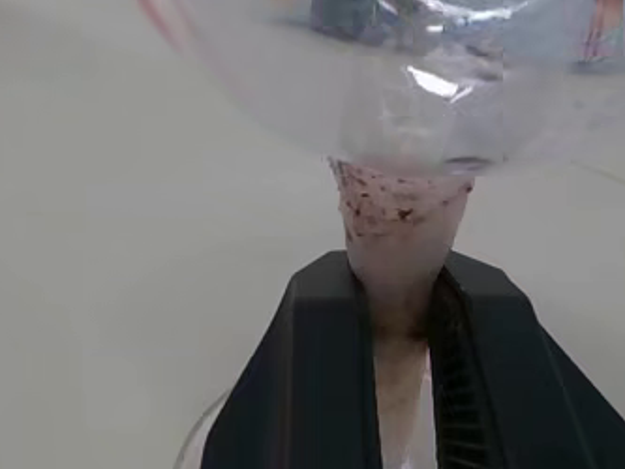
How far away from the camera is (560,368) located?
7.0 cm

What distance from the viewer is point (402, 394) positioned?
97 mm

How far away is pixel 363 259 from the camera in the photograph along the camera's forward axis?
0.269 ft

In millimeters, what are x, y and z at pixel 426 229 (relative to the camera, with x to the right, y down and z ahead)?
(12, -1, 78)

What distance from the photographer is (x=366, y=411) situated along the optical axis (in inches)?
2.56

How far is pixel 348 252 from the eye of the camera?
85 mm

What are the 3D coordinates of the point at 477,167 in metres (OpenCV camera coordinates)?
(0.016, -0.007, 0.073)

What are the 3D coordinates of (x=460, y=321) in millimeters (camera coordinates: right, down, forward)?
(15, 9, 76)

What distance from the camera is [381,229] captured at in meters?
0.078

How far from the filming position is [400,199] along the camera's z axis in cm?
7.4

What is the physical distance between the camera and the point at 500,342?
72mm

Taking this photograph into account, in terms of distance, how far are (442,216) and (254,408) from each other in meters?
0.027

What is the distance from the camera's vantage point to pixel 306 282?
0.082 meters
